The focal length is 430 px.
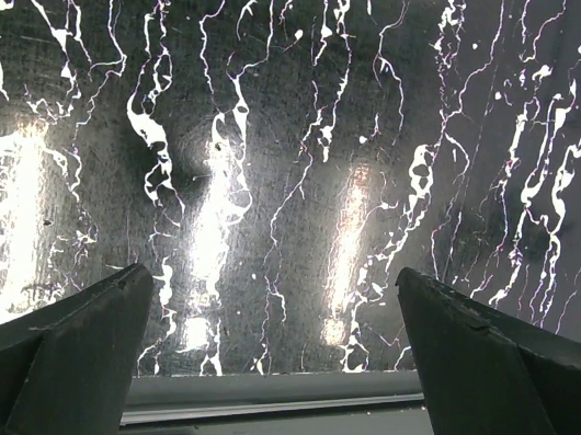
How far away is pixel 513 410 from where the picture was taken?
0.259 feet

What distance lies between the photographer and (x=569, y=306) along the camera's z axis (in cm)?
46.0

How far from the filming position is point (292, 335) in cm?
34.2

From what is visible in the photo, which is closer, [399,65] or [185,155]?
[185,155]

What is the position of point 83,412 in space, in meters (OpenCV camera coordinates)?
(-0.047, 0.045, 0.096)

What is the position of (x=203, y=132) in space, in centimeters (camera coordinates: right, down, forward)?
(-5.8, -5.7, 28.4)

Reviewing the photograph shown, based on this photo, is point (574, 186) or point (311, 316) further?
point (574, 186)

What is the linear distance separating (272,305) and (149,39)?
0.670 feet

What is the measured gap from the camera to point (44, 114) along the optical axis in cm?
24.9

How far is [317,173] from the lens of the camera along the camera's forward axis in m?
0.32

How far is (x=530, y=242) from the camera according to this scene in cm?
41.8

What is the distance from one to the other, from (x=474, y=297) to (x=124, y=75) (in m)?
0.35

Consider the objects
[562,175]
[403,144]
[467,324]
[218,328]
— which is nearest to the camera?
[467,324]

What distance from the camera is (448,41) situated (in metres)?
0.34

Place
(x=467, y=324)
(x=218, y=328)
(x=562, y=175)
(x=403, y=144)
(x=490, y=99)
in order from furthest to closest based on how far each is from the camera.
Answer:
(x=562, y=175) → (x=490, y=99) → (x=403, y=144) → (x=218, y=328) → (x=467, y=324)

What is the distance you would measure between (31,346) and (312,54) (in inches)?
10.70

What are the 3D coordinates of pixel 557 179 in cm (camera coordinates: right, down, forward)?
(25.8, -3.7, 41.4)

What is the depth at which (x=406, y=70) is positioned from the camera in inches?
13.00

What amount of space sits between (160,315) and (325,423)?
0.18 meters

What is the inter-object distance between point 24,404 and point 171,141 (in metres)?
0.22

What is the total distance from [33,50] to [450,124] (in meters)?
0.30

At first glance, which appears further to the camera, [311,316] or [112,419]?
[311,316]

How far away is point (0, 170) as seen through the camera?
0.25 metres
